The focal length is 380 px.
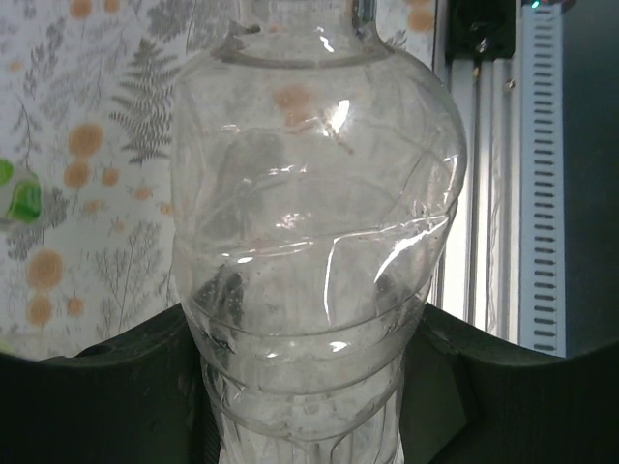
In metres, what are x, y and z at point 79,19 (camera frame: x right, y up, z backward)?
(-0.274, 0.258, -0.454)

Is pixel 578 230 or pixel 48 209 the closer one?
pixel 578 230

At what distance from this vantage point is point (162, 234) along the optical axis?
1.276 feet

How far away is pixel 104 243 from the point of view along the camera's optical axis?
0.392 m

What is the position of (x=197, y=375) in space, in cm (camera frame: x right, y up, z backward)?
(-2.7, -3.6, -9.4)

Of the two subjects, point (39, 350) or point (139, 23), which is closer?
point (39, 350)

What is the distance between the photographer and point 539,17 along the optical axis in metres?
0.408

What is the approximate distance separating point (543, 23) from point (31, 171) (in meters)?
0.583

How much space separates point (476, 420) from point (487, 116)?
1.280 ft

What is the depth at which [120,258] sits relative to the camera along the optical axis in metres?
0.387

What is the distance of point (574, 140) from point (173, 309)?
42.7 centimetres

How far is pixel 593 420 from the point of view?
4.2cm

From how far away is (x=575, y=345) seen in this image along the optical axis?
0.337 m

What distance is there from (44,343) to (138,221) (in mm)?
151

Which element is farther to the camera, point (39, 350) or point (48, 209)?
point (48, 209)

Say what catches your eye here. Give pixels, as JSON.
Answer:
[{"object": "colourless bottle", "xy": [314, 242]}]

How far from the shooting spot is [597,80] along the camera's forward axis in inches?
15.24

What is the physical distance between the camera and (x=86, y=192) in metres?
0.405
